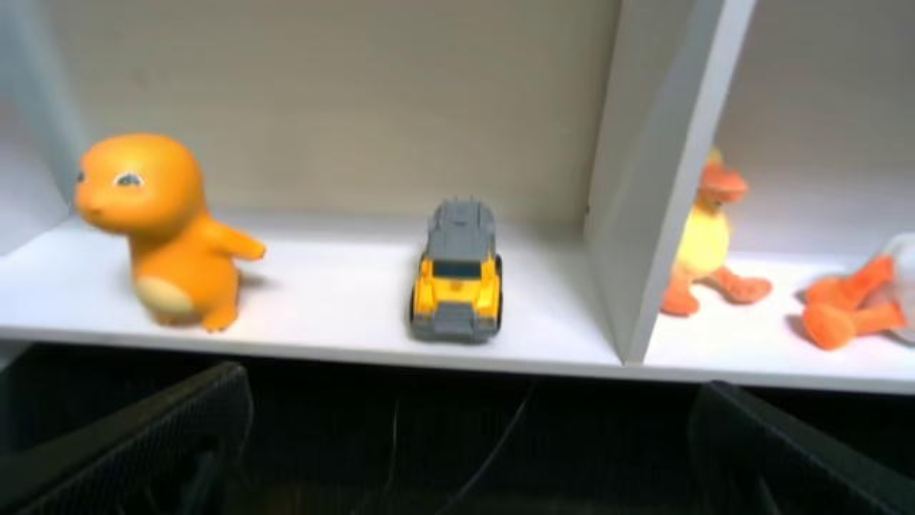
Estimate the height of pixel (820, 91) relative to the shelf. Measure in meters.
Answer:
Its height is 0.138 m.
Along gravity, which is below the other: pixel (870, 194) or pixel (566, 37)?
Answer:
Pixel (870, 194) is lower.
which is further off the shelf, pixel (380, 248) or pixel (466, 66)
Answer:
It's pixel (466, 66).
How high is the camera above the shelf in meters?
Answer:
The camera is at 0.219 m.
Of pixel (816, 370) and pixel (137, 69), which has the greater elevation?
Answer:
Pixel (137, 69) is higher.
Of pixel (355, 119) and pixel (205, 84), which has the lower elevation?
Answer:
It's pixel (355, 119).
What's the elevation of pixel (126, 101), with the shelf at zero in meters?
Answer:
Its height is 0.111 m.
